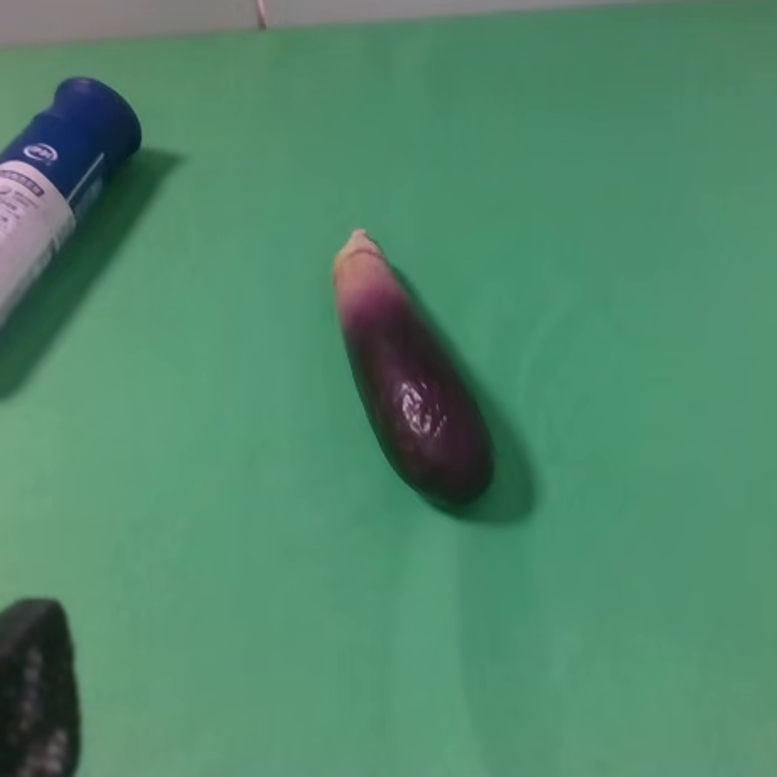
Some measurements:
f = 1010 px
Determine how far the end effector tips are from the bottle. Report lengths in meters. Roughly is fine. Format: JSON -> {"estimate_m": 0.40}
At what distance from the camera does the eggplant appear? Report lengths in meters. Roughly is fine. Format: JSON -> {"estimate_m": 0.40}
